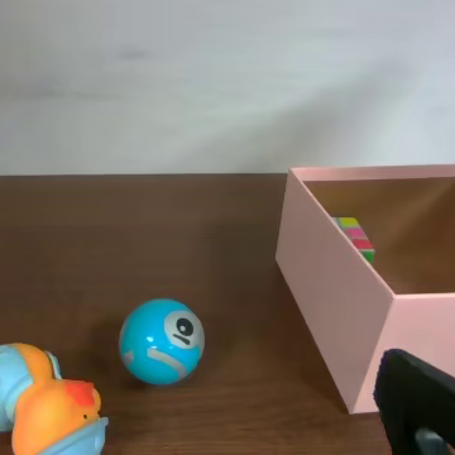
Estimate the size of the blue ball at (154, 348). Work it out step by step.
True size ≈ 5.5 cm
Edge pixels: (131, 372), (191, 312)
Size in pixels = sqrt((191 - 131)^2 + (372 - 312)^2) = 85 px
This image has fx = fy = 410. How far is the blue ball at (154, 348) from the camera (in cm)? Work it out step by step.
Distance = focal length * true size / size in pixels = 410 * 5.5 / 85 = 26.5 cm
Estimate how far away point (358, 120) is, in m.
0.596
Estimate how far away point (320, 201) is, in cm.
39.6
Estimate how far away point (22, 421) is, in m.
0.216
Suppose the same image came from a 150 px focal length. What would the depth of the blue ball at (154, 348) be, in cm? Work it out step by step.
Distance = focal length * true size / size in pixels = 150 * 5.5 / 85 = 9.7 cm
